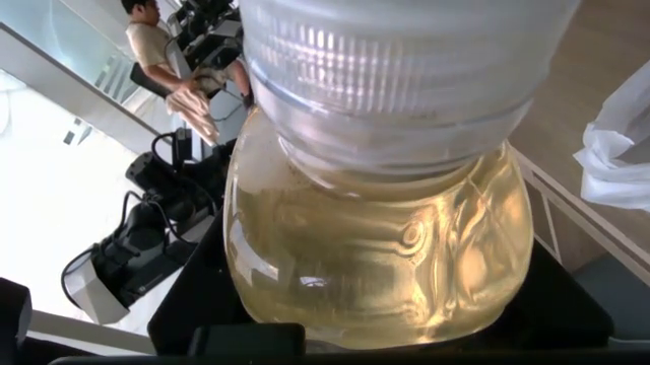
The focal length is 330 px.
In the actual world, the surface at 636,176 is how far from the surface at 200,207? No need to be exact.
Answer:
Around 65 cm.
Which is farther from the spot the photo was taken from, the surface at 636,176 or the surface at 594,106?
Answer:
The surface at 594,106, I'd say.
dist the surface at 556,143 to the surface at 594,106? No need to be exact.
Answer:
9 cm or so.
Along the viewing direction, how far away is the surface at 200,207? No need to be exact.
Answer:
Close to 62 cm.
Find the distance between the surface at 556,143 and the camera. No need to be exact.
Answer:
About 57 cm.
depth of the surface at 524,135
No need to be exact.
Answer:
About 62 cm.
